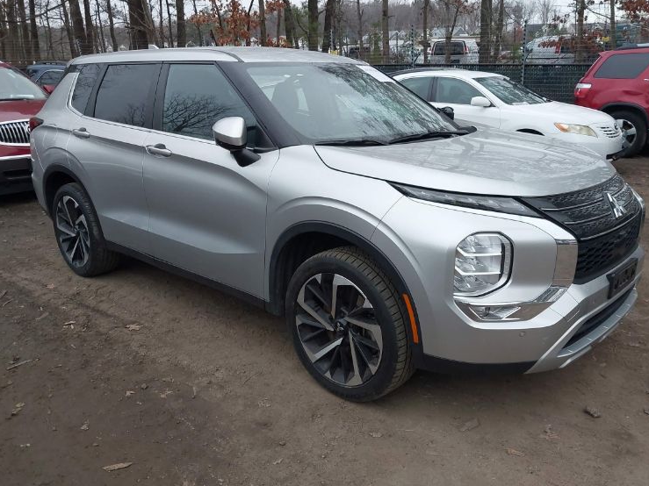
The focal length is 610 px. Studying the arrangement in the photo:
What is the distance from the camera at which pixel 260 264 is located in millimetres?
3505

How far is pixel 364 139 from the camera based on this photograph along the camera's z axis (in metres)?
3.49

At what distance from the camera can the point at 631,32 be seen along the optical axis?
1528 cm

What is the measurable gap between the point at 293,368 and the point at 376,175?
53.8 inches

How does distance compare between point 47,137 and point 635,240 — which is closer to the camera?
point 635,240

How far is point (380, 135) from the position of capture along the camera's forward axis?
142 inches

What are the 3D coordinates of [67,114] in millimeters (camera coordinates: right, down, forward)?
(-2116, -1059, 5063)

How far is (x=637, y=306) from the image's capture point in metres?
4.34

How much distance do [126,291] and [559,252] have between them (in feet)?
11.5

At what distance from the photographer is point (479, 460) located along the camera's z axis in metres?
2.80

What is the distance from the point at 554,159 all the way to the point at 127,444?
8.82 feet

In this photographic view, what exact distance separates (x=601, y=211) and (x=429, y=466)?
1.48 metres

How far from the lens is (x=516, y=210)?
2718 mm

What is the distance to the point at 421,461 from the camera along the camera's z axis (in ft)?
9.21

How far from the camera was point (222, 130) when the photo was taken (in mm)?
3256

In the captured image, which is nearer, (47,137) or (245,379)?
(245,379)

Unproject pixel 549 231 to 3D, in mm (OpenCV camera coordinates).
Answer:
(1008, -53, 2696)

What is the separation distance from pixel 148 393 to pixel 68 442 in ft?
1.69

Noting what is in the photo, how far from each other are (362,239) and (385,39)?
18101 mm

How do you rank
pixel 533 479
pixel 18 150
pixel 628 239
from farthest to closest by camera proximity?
pixel 18 150 → pixel 628 239 → pixel 533 479

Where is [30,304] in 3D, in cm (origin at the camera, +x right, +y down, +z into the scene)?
(-227, 48, 476)

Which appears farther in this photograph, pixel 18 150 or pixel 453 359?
pixel 18 150

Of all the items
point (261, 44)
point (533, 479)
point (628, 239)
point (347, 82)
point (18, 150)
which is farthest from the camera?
point (261, 44)
